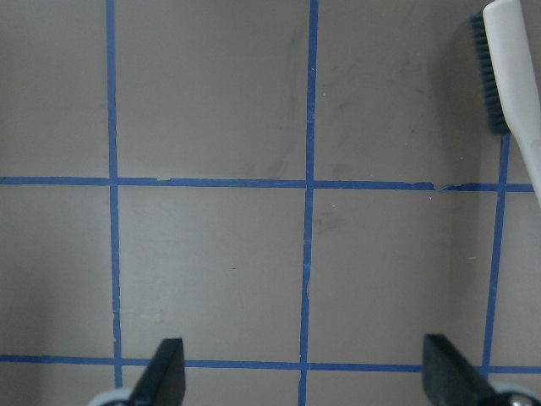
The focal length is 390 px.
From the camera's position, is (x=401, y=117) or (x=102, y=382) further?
(x=102, y=382)

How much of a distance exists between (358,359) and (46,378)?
0.419m

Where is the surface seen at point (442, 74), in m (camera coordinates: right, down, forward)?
(0.201, -0.151, 0.470)

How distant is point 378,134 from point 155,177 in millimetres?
282

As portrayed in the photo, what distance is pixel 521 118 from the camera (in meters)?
0.421

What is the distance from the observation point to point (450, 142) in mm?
479

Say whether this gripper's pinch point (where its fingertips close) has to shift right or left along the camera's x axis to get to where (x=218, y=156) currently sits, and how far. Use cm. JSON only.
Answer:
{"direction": "left", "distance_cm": 8.2}

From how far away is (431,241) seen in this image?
0.494 meters

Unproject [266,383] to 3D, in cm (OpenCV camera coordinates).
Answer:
(-1.2, 24.2, 51.7)

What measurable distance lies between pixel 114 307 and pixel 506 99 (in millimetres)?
531

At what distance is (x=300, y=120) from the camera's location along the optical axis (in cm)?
47.8

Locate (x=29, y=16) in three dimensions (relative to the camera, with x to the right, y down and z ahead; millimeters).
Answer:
(-298, -222, 469)

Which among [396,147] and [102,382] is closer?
[396,147]

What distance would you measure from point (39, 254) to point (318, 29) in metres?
0.450

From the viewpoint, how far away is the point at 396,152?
1.582 feet

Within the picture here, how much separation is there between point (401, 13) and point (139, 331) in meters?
0.516

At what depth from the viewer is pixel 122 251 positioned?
19.68 inches

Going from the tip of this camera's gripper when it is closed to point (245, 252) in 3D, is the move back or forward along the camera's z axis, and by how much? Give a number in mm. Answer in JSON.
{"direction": "forward", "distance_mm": 338}

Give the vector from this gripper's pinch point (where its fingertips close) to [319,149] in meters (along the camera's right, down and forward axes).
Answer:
(0.043, -0.123, 0.323)

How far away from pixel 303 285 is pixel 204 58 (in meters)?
0.306

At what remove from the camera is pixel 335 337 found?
0.509m

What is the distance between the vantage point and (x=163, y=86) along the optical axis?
47.6 centimetres

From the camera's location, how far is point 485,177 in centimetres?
48.3

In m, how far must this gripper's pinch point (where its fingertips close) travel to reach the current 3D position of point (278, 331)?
0.366
